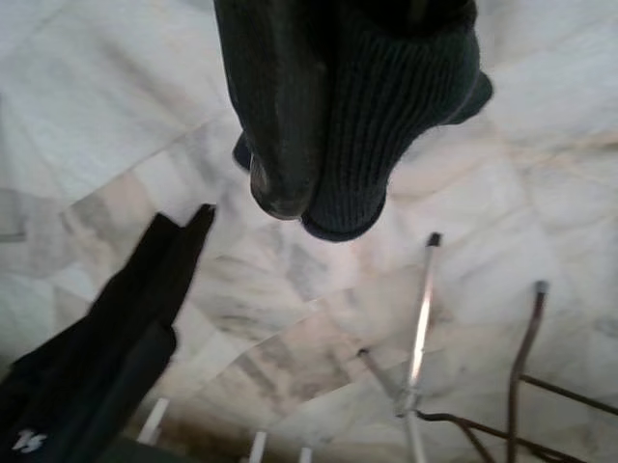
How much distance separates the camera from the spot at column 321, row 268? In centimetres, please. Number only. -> 96.3
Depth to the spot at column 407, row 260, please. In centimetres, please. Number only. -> 91.6
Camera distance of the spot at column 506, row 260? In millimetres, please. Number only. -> 882
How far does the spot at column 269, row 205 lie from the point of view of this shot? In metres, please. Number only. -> 0.097
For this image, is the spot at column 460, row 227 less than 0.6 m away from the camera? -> no
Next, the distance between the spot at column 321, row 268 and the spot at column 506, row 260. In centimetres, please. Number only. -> 43.1
